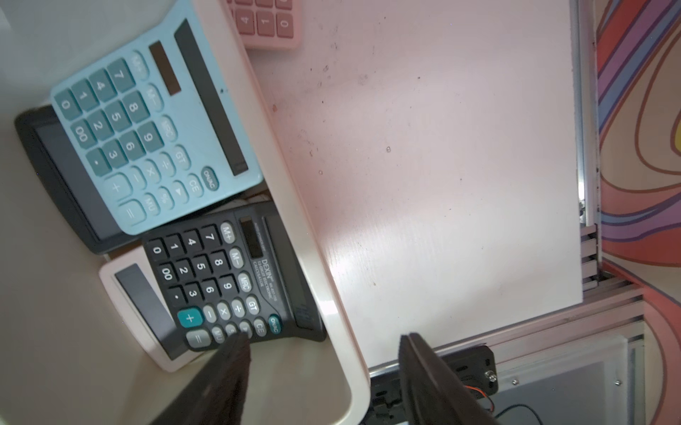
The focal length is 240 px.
1. Seen from the camera, does reaching the blue calculator seen at (147, 114) from its left put the hand between the pink calculator seen at (268, 20) and the blue calculator seen at (147, 114)?
no
2. If the pink calculator seen at (268, 20) and the blue calculator seen at (147, 114) traded places in a tray, with the pink calculator seen at (268, 20) moving to where the blue calculator seen at (147, 114) is, which way in the image would the pink calculator seen at (268, 20) move, right or left?
left
3. If you crop this photo from the bottom edge upward, is the blue calculator seen at (147, 114) the last of the two to be cut away, compared with the pink calculator seen at (268, 20)?
no
4. Would pushing the black calculator seen at (230, 278) toward the gripper mean moving it rightward in the camera's view?
yes
5. Is the black calculator seen at (230, 278) closer to the image's right edge than to its left edge?
no
